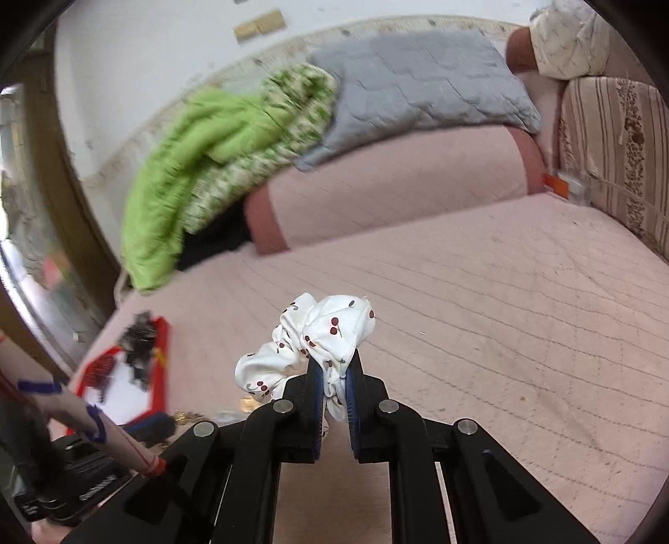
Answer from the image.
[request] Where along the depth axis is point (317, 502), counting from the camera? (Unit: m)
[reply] 0.152 meters
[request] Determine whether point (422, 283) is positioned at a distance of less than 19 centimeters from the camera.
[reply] no
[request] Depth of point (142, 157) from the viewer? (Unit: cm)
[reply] 75.2 centimeters
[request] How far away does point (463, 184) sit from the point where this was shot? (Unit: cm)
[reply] 49.0 centimeters
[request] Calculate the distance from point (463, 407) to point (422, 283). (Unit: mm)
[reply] 191 millimeters
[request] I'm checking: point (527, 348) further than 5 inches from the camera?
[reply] yes
